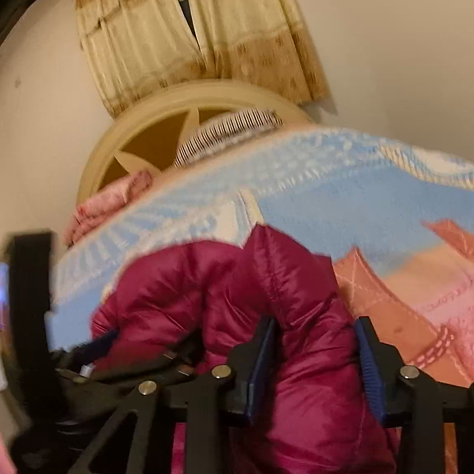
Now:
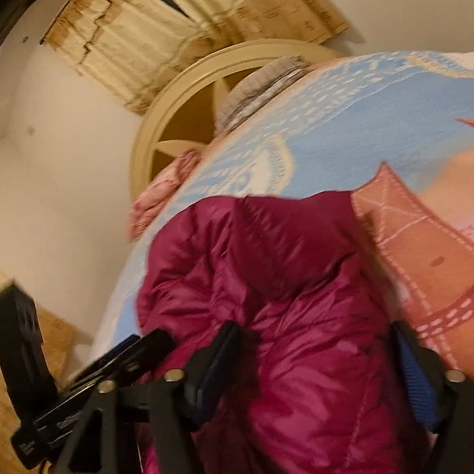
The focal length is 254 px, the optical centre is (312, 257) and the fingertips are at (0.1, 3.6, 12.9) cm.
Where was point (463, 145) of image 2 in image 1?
[422, 245]
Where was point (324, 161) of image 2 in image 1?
[295, 231]
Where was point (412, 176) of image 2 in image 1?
[378, 263]
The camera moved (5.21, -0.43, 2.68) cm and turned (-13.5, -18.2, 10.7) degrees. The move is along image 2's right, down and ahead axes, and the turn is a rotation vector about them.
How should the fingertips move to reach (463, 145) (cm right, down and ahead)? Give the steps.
Match in image 1: (422, 245)
Lens distortion: too large to triangulate
Estimated depth: about 14.2 cm
Right of the camera: about 10.6 cm
Down from the camera: about -7.9 cm
Offset = (right, down, depth) - fingertips = (10.6, -7.9, 14.2) - (0.1, 3.6, 12.9) = (10.5, -11.5, 1.3) cm
Is that point where the fingertips would close? no
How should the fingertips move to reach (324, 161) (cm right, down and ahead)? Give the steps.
Match in image 1: (295, 231)
Lens distortion: small
With the camera's turn undone = (295, 231) rotated by (13.5, 18.2, -10.7) degrees = (367, 162)
Disparity in x = 367 - 324 = 43 px
Pixels from centre = 367 - 312 = 55 px
Depth = (focal length * move right - pixels from centre * move ahead) / disparity = (254 * 5.21 - 55 * 2.68) / 43 = (1323.34 - 147.4) / 43 = 1175.94 / 43 = 27.3 cm
Right of the camera: about 1.3 cm
Down from the camera: about -10.8 cm
Offset = (right, down, depth) - fingertips = (1.3, -10.8, 27.3) - (0.1, 3.6, 12.9) = (1.2, -14.4, 14.4) cm
Is that point where the fingertips would close? no
